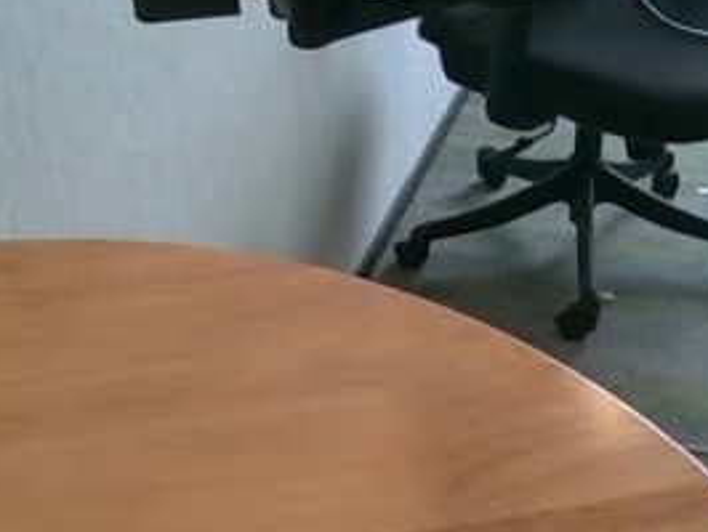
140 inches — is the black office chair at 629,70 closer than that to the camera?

yes

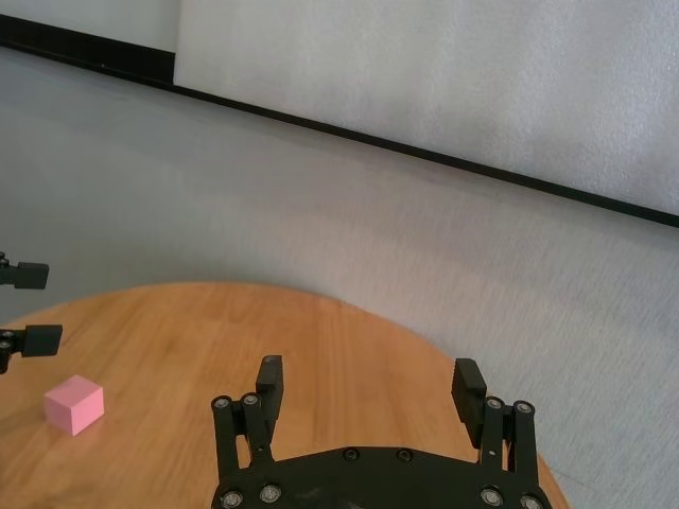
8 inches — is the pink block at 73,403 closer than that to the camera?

no

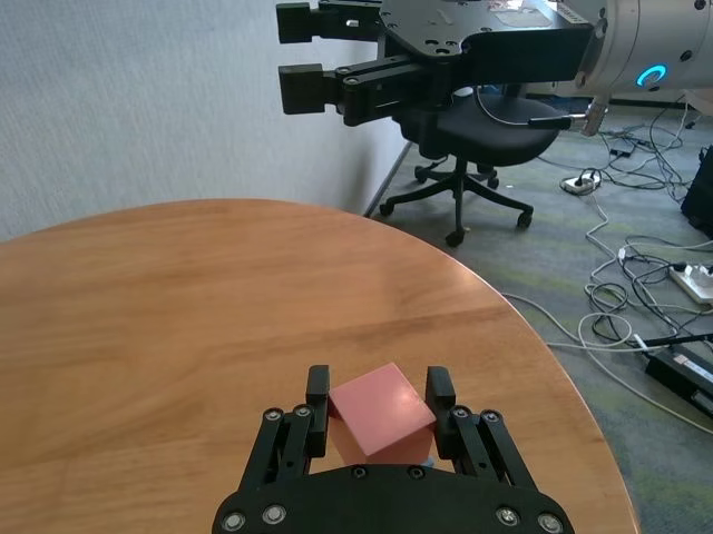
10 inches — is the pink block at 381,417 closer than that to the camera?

yes

